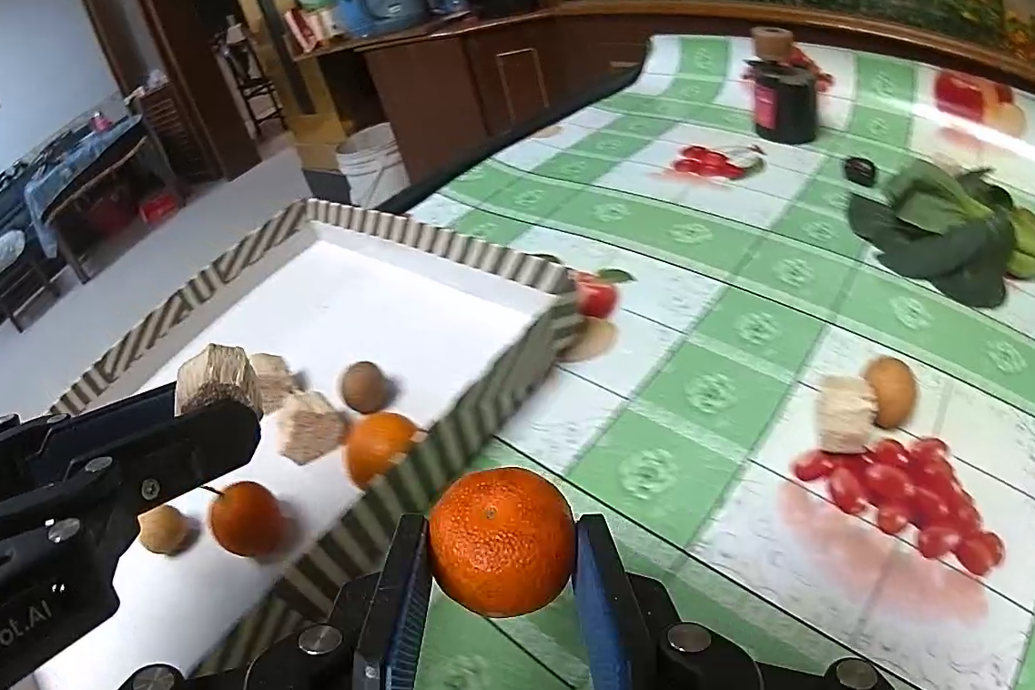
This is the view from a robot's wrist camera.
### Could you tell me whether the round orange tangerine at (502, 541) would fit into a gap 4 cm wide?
yes

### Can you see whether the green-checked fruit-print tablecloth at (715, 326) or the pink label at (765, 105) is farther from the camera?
The pink label is further away.

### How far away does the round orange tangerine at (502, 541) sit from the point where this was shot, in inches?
Around 4.2 in.

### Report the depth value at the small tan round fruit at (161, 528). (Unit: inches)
The small tan round fruit at (161, 528) sits about 8.4 in away.

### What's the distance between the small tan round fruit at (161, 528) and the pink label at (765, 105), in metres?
About 0.483 m, straight-line.

